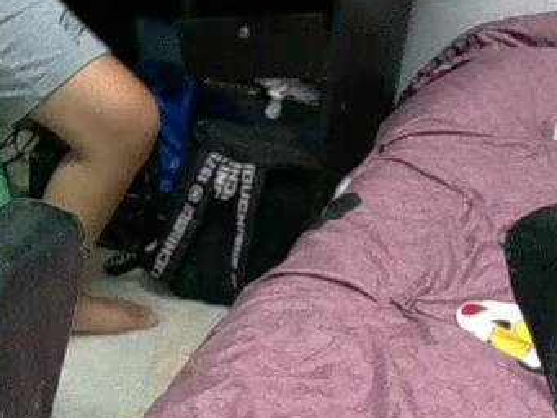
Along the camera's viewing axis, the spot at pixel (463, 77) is 43.3 inches out.
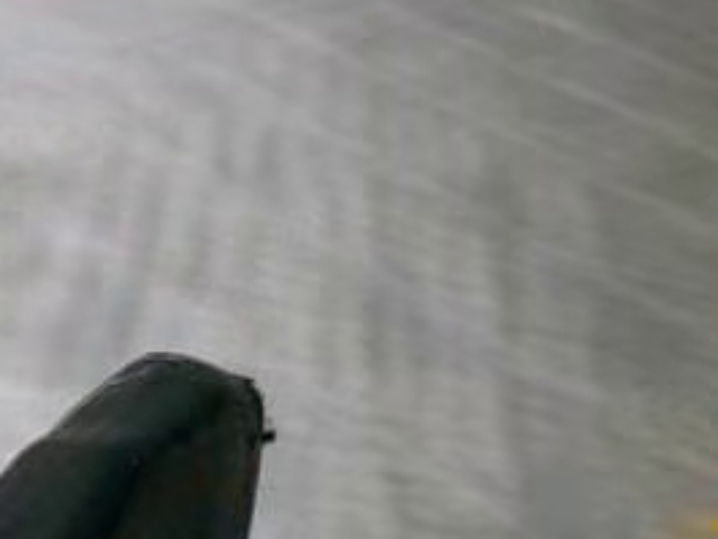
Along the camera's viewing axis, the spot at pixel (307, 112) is 32.4 inches out.
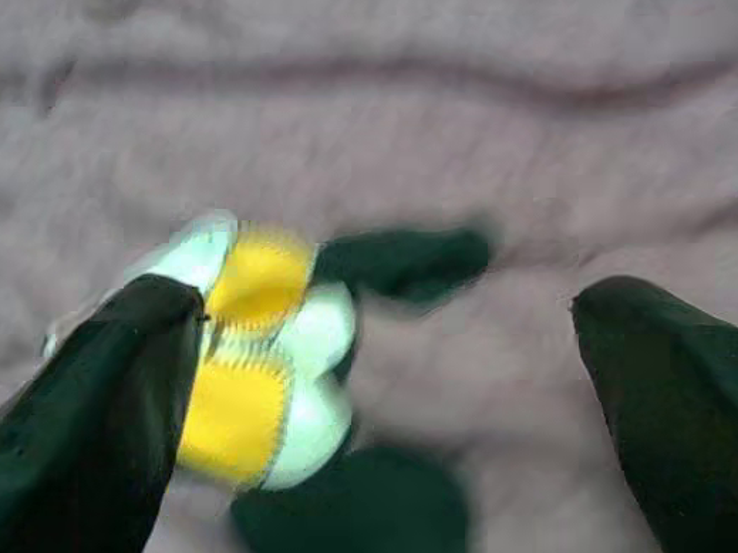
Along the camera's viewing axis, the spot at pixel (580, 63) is 7.7 inches out.
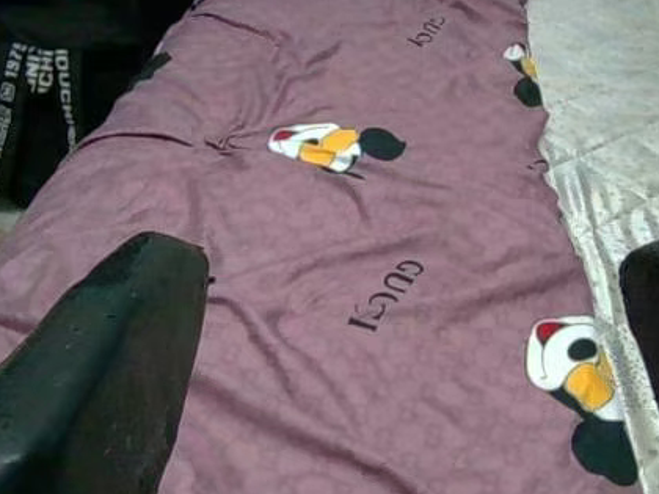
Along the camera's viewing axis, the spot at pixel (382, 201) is 23.2 inches out.
